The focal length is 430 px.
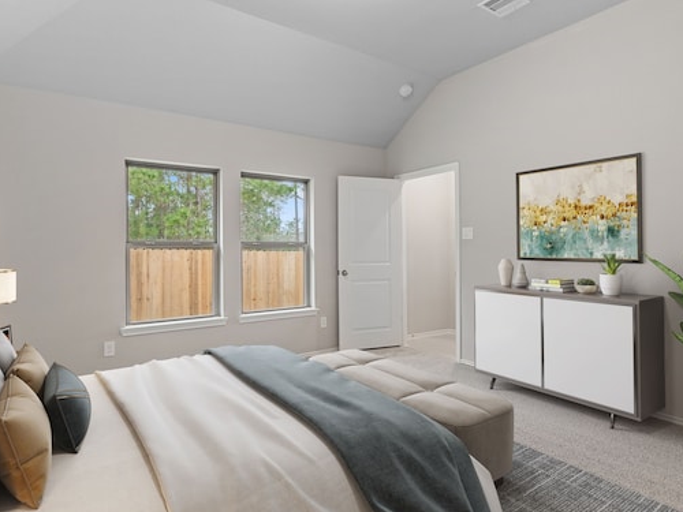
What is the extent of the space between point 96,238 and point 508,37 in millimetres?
3943

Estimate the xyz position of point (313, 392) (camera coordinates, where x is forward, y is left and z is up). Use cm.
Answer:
(187, 13, -59)

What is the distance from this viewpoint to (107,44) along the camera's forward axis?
122 inches

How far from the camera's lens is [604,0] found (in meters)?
3.25

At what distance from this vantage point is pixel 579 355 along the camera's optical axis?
124 inches

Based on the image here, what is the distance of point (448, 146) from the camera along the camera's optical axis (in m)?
4.63

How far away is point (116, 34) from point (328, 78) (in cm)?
190

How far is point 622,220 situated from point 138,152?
397cm

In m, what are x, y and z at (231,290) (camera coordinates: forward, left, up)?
(4.24, 1.11, -0.34)

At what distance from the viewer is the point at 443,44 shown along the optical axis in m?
3.87

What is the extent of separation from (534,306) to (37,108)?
13.7 ft

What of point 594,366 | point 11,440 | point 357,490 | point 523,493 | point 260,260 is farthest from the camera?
point 260,260

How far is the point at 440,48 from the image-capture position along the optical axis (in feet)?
12.9

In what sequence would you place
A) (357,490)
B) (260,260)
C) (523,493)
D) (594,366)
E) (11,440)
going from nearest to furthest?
(11,440), (357,490), (523,493), (594,366), (260,260)

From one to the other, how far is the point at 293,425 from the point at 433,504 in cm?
54

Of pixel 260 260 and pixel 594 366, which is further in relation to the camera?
pixel 260 260

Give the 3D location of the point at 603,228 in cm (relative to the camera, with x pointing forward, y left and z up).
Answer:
(345, -202, 22)

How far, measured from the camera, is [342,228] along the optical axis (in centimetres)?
492

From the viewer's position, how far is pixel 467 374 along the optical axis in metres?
4.17

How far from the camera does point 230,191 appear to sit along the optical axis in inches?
165

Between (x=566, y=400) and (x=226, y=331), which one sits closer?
(x=566, y=400)

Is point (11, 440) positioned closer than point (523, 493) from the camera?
Yes

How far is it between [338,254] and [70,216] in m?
2.70
